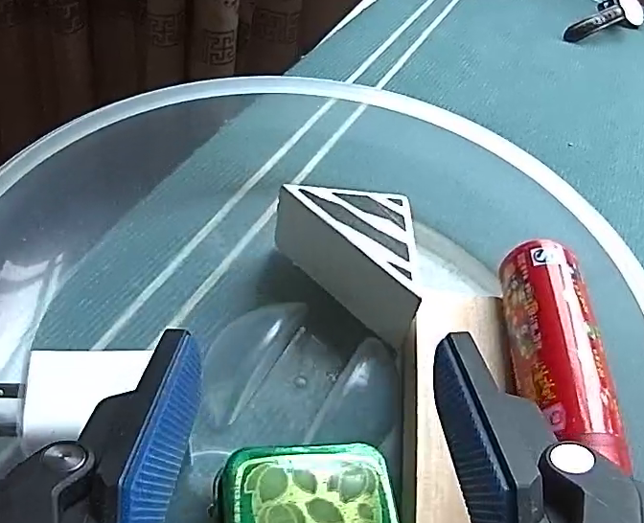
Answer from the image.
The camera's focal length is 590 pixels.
[request] What depth does the camera see the point at (243, 166) at? [centimeters]
[reply] 23.2 cm or so.
[request] What depth does the camera see the point at (425, 94) at? [centimeters]
[reply] 29.1 cm or so.
[request] What depth does the camera see the point at (116, 126) at? [centimeters]
[reply] 19.3 cm or so.
[request] What depth does the camera see the point at (429, 487) at? [centimeters]
[reply] 14.2 cm or so.
